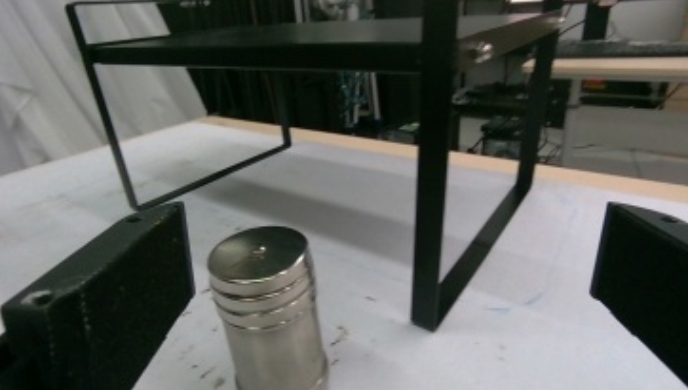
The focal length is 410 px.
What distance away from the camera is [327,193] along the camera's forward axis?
1.309 ft

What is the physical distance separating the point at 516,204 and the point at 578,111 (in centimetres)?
139.3

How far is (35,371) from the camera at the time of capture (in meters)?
0.054

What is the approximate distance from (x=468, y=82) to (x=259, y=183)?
3.249 metres

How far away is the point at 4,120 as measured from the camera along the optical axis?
1.537 meters

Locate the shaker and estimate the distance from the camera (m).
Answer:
(268, 322), 0.154 m

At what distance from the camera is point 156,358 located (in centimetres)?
22.3

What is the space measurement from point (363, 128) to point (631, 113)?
4.986ft

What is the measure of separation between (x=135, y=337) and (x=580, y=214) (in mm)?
341

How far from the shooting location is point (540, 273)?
262 millimetres

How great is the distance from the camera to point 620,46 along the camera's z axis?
1235mm

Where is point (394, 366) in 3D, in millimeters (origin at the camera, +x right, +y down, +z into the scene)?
(25, 85, 205)

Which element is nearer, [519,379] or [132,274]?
[132,274]

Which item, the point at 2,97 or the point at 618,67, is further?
the point at 2,97

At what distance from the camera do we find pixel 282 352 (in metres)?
0.163

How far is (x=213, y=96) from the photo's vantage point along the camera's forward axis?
1.951 m

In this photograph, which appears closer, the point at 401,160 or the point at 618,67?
the point at 401,160

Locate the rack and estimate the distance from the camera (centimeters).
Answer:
[331, 54], 19.8 centimeters

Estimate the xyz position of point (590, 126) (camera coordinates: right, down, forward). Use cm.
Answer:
(94.3, -26.3, 155.1)
